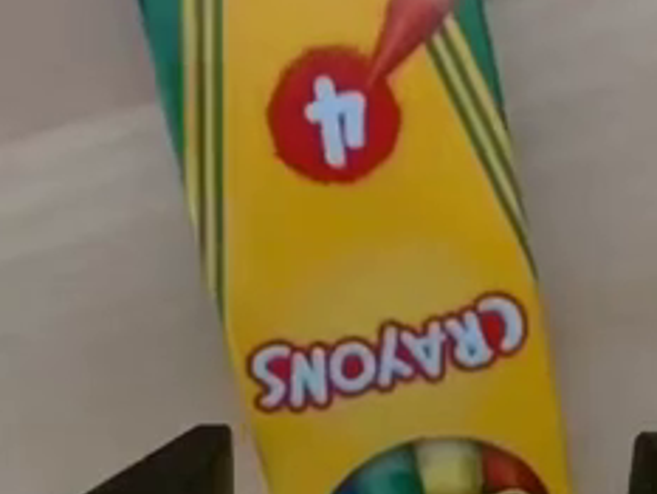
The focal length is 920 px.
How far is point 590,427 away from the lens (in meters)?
0.122

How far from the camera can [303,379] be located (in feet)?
0.350

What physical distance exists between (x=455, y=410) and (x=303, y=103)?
4.0cm

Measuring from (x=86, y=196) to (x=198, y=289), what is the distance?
0.018 metres

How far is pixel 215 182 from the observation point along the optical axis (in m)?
0.104

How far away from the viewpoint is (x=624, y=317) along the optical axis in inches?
4.71

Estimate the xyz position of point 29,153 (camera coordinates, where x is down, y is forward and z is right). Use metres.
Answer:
(-0.011, 0.115, -0.037)

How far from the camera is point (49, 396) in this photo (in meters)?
0.119

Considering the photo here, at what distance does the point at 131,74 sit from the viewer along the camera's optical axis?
0.374 ft

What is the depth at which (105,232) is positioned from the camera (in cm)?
11.7

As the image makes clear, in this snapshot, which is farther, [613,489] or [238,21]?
[613,489]

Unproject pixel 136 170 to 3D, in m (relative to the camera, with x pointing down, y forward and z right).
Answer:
(-0.009, 0.116, -0.024)

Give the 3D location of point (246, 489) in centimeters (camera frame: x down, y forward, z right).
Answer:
(3.3, 12.2, -1.1)

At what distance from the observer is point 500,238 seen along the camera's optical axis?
0.105m

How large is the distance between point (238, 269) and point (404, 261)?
19mm

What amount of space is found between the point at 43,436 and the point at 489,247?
0.207 ft

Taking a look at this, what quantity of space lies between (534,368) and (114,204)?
5.6cm

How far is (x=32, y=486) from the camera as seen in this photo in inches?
4.75

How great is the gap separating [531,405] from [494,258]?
0.018 m
